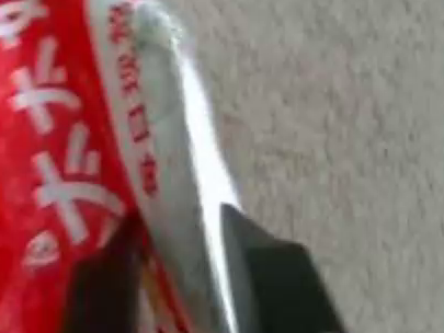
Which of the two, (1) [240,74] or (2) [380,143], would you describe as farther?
(2) [380,143]

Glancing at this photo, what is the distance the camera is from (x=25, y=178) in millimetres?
128

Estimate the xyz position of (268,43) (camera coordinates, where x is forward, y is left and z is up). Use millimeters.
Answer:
(226, -18, 38)

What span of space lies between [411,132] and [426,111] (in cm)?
1.9

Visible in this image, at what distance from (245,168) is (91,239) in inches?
3.11

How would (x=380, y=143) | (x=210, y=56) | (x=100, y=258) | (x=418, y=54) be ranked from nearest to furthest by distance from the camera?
(x=100, y=258) → (x=210, y=56) → (x=380, y=143) → (x=418, y=54)

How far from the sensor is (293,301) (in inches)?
4.02

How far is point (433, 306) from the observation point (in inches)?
9.15

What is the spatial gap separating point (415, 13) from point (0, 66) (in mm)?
234

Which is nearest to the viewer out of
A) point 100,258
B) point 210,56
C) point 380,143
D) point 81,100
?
point 100,258

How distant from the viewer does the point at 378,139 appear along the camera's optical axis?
0.247 m

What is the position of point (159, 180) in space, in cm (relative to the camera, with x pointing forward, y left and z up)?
(12.1, 1.4, -0.2)

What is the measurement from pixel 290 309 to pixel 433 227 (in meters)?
0.169

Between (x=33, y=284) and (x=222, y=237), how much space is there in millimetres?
46

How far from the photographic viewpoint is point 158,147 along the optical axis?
120mm

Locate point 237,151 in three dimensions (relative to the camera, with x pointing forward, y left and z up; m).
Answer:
(0.196, -0.005, 0.004)

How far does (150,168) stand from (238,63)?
9.8cm

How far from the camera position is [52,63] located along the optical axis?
139 mm

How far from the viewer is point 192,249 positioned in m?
0.118

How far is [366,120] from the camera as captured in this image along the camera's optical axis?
9.72 inches

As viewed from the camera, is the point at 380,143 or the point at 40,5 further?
the point at 380,143

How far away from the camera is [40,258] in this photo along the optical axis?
0.126 meters

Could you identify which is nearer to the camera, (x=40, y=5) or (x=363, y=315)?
(x=40, y=5)
